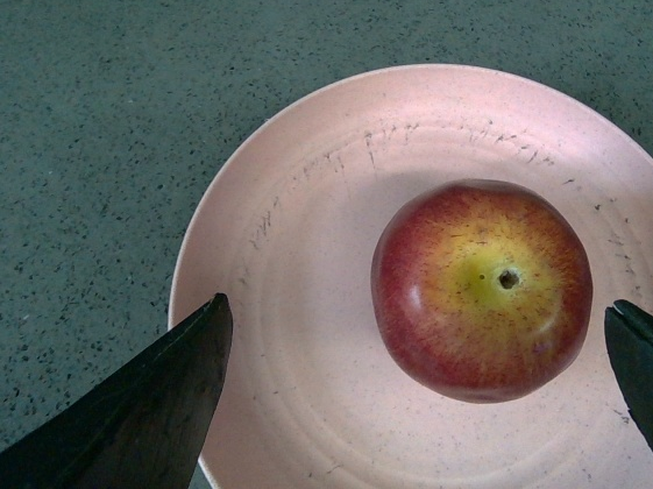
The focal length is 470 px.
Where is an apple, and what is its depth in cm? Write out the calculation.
Location: (482, 280)
Endpoints: (481, 179), (481, 402)
Size in pixels = 402 - 179 = 223 px
True size: about 7.3 cm
Depth = focal length * true size / size in pixels = 470 * 7.3 / 223 = 15.4 cm
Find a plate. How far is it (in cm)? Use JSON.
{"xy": [319, 410], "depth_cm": 18.8}
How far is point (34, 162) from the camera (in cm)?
24.5
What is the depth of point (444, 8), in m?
0.291
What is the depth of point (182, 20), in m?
0.289
